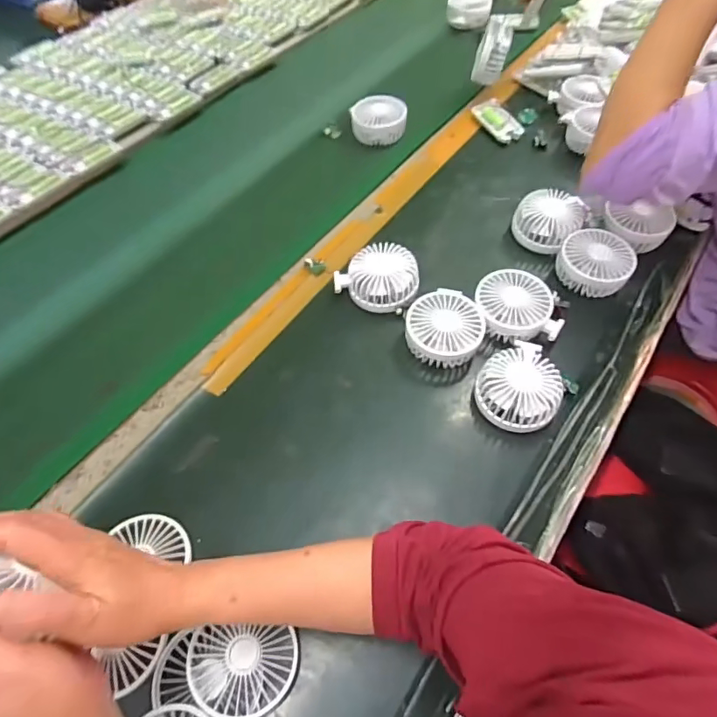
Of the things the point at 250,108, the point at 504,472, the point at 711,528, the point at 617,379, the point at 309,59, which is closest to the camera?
the point at 504,472

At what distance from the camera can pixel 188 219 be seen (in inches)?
27.60

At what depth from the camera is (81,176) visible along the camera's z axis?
77.0 cm

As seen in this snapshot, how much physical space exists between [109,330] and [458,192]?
1.723 feet

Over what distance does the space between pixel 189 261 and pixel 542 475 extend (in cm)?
52.0

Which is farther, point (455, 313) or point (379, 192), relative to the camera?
point (379, 192)

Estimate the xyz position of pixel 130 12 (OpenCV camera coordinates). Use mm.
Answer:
(-511, -776, 1089)

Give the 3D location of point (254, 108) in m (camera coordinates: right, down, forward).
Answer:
(-0.194, -0.462, 0.898)

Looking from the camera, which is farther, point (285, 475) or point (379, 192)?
point (379, 192)

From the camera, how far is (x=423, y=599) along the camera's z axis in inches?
14.17

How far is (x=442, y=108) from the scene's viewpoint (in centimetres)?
92.3

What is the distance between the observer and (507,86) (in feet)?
2.865

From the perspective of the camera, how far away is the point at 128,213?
0.723 meters

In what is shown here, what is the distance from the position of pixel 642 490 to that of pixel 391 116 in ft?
2.311

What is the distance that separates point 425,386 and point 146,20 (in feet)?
3.450

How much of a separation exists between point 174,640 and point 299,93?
928mm

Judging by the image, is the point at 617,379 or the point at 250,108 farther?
the point at 250,108

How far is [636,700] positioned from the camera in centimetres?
18.5

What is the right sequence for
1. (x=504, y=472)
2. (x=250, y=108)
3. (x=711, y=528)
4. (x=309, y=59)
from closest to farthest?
(x=504, y=472) < (x=711, y=528) < (x=250, y=108) < (x=309, y=59)

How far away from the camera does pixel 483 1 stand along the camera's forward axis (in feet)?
3.293

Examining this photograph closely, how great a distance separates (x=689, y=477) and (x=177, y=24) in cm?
128.3

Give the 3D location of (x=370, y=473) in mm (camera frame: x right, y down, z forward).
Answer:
(13, 127, 534)

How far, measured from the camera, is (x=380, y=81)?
0.984 m
